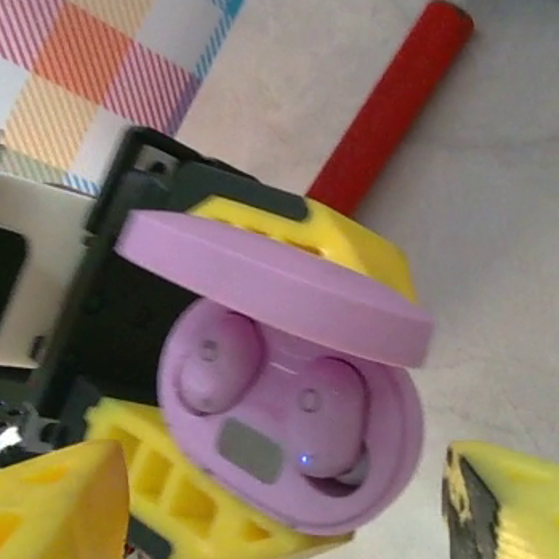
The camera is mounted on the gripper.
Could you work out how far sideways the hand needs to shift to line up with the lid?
Left by 0.3 cm
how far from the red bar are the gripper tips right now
About 40.0 cm
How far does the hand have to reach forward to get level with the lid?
About 1.3 cm
